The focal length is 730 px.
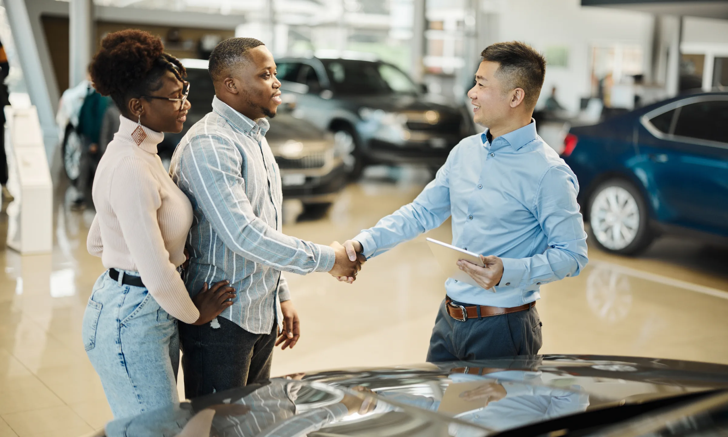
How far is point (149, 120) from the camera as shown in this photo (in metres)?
1.98

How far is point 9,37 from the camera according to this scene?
14969 mm

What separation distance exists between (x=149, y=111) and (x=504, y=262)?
1.09m

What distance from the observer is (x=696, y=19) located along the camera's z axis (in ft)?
63.7

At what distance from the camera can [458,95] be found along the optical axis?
66.5ft

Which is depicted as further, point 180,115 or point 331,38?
point 331,38

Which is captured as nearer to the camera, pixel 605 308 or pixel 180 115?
pixel 180 115

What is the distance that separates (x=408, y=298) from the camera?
532 centimetres

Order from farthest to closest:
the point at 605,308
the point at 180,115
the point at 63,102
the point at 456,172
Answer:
the point at 63,102 → the point at 605,308 → the point at 456,172 → the point at 180,115

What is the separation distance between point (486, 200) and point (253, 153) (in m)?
0.73

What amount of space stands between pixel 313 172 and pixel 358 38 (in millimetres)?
12006

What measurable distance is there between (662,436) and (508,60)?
127 centimetres

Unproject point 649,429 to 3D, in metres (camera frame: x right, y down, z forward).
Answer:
(0.52, 0.38, 1.32)

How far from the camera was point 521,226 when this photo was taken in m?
2.26

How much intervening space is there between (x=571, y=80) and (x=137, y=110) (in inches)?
855

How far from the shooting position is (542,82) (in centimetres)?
229

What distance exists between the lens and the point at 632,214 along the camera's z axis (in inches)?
260

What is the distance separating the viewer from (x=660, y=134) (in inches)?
251

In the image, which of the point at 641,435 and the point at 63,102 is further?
the point at 63,102

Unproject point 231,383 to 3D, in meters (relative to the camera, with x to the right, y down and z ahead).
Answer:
(-0.39, 0.48, 2.13)

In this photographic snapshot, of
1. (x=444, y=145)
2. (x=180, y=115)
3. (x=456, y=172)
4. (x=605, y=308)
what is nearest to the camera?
(x=180, y=115)

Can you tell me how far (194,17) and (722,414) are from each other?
15.3 metres

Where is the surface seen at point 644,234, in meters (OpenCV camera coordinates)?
(2.52, 0.14, 6.52)
